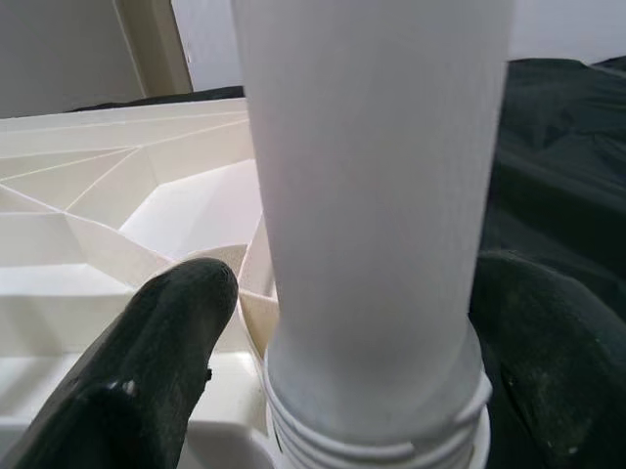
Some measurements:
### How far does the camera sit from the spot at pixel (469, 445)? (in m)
0.077 meters

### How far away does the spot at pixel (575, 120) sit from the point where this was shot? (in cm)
34.6 centimeters

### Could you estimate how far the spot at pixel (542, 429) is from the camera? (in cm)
6.6 centimeters

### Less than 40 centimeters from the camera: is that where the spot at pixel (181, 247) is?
yes

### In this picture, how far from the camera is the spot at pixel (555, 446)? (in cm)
6.3 centimeters

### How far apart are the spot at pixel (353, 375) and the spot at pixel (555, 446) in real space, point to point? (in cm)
3.4 centimeters

